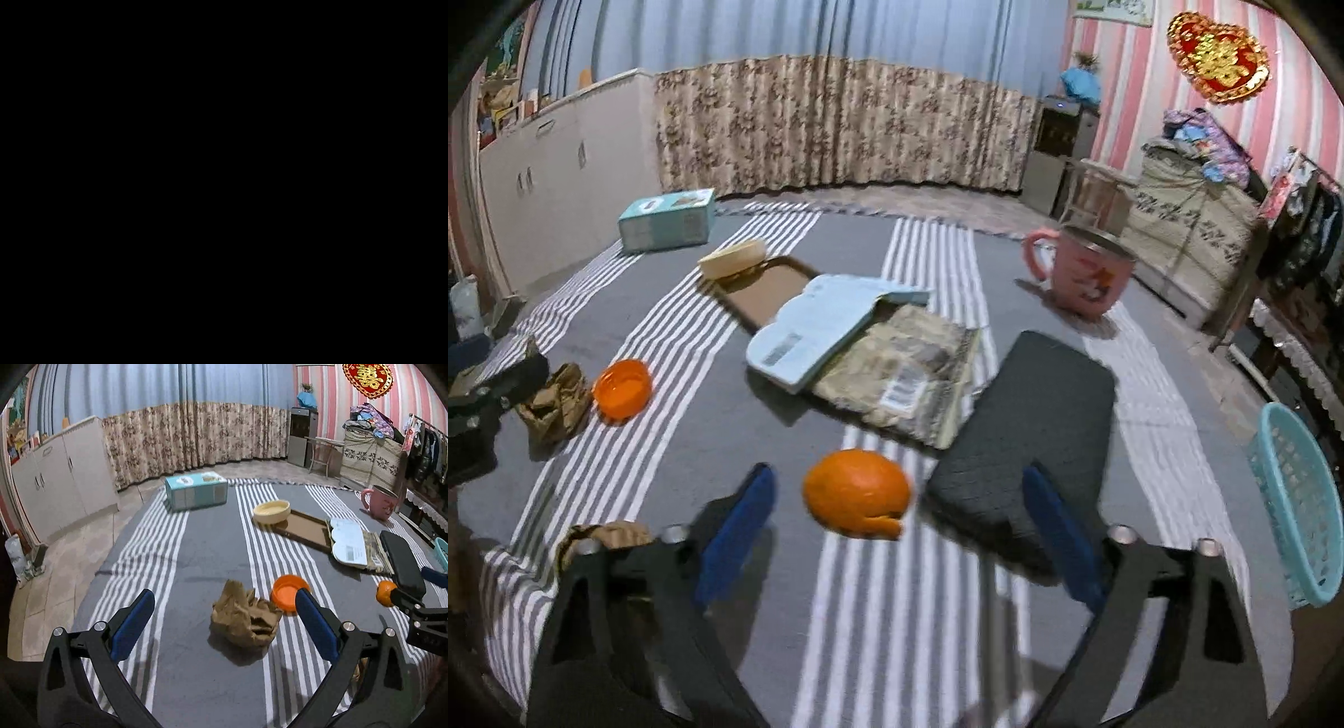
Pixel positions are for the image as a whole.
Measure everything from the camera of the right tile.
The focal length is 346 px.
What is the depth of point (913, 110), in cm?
194.2
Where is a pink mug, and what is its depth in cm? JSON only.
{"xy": [1087, 274], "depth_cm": 25.3}
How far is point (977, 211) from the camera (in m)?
2.12
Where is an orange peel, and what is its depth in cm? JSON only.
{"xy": [860, 493], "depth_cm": 13.4}
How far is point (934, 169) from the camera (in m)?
2.34
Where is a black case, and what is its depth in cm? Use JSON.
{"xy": [1025, 448], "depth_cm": 15.4}
